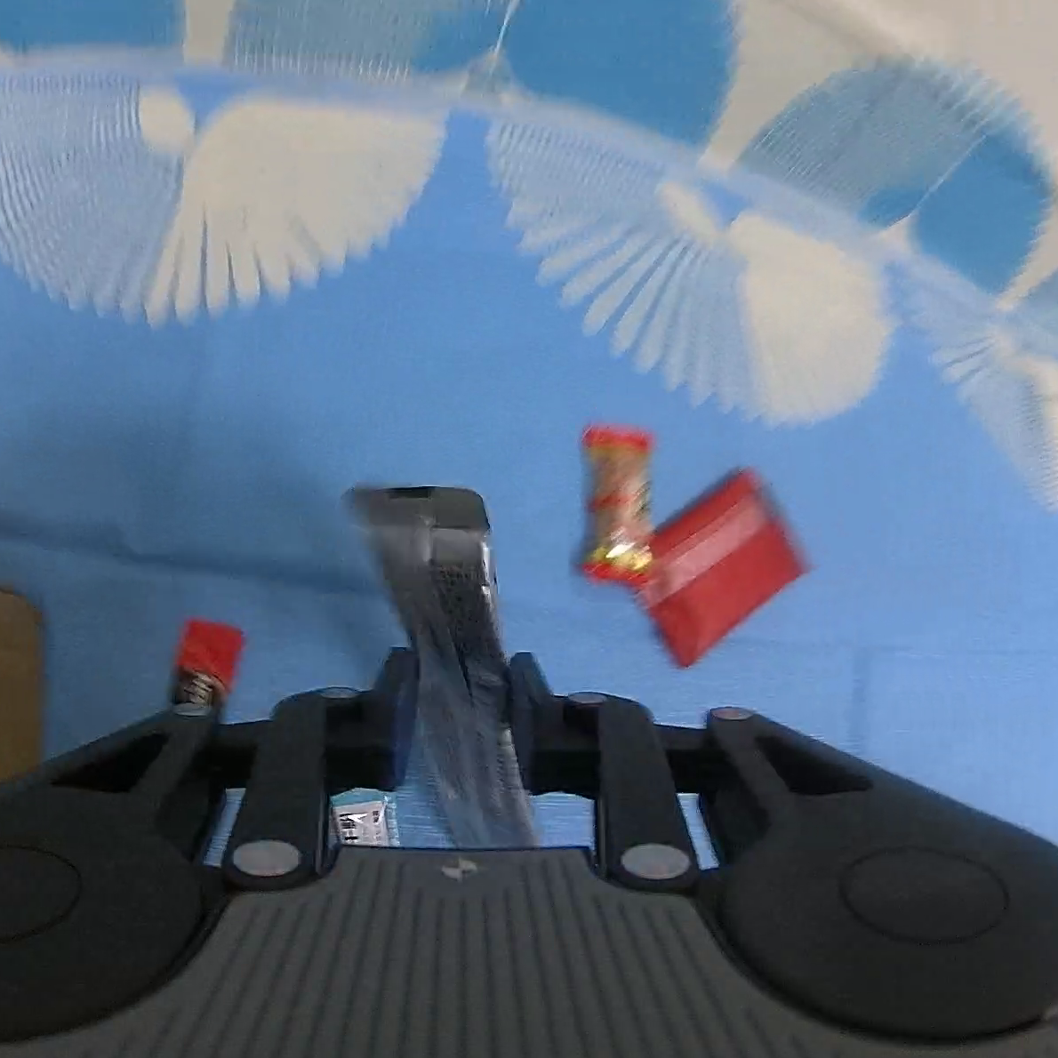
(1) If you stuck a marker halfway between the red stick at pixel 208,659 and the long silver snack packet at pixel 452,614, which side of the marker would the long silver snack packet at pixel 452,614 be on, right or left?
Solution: Right.
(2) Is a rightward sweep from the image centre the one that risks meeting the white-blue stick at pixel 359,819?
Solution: No.
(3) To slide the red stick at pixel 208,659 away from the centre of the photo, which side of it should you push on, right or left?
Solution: Right.
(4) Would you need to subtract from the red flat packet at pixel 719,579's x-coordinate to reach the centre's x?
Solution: Yes.
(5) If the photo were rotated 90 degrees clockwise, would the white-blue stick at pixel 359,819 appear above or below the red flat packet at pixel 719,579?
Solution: Above.
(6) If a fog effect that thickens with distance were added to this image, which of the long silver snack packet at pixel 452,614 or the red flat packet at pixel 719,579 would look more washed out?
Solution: The red flat packet.
